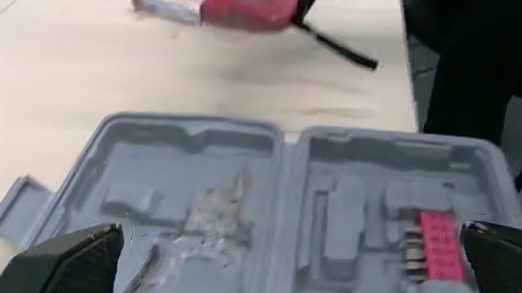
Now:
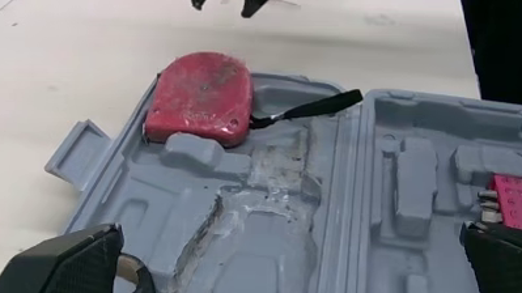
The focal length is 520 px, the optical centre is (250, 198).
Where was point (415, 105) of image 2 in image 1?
[348, 141]
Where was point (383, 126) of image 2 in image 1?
[319, 163]
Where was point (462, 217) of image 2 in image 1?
[390, 254]
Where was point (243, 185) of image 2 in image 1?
[181, 231]
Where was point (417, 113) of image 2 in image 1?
[351, 149]
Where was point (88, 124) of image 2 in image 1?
[27, 180]
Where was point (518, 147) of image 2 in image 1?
[449, 177]
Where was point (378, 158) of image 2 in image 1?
[310, 198]
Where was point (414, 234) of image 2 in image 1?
[340, 275]
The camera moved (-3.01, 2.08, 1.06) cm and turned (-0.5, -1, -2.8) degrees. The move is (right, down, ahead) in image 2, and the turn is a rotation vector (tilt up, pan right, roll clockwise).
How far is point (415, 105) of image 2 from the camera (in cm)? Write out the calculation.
In image 1: (348, 141)
Lens distortion: small
Corrected for the turn = (348, 141) rotated by (0.5, 1, 2.8) degrees = (360, 141)
Disparity in x = 360 - 415 = -55 px
Pixels from centre = 360 - 250 = 110 px
Depth = (focal length * move right - pixels from centre * move ahead) / disparity = (520 * (-3.01) - 110 * 1.06) / (-55) = (-1565.2 - 116.6) / (-55) = -1681.8 / (-55) = 30.6 cm
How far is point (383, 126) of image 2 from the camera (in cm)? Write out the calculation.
In image 1: (319, 163)
Lens distortion: small
Corrected for the turn = (319, 163) rotated by (0.5, 1, 2.8) degrees = (330, 162)
Disparity in x = 330 - 383 = -53 px
Pixels from centre = 330 - 250 = 80 px
Depth = (focal length * move right - pixels from centre * move ahead) / disparity = (520 * (-3.01) - 80 * 1.06) / (-53) = (-1565.2 - 84.8) / (-53) = -1650 / (-53) = 31.1 cm
